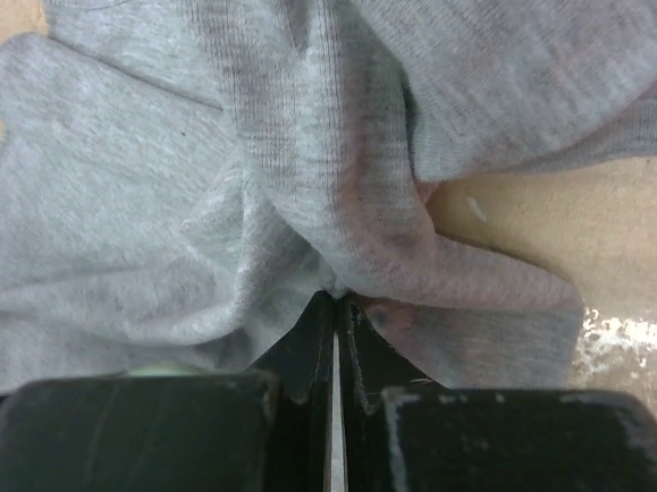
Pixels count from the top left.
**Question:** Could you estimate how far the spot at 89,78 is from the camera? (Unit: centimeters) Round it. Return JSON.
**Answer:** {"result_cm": 18}

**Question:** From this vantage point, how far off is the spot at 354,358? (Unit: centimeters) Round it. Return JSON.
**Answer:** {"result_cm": 9}

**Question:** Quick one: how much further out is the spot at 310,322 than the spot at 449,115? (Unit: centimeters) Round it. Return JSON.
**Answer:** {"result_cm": 2}

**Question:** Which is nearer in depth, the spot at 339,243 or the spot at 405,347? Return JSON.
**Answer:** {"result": "spot at 339,243"}

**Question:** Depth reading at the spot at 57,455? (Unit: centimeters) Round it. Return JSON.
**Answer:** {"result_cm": 3}

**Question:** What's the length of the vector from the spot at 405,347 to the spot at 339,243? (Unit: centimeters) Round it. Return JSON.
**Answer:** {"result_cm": 7}

